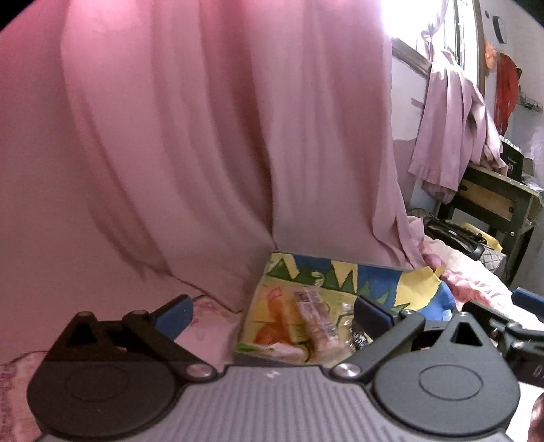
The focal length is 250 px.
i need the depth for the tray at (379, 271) About 47.0 centimetres
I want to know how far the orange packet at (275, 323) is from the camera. About 31.2 centimetres
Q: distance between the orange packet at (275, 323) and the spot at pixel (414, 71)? About 77.4 centimetres
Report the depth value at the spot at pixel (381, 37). About 30.9 centimetres
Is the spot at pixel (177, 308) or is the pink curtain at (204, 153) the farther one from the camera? The pink curtain at (204, 153)
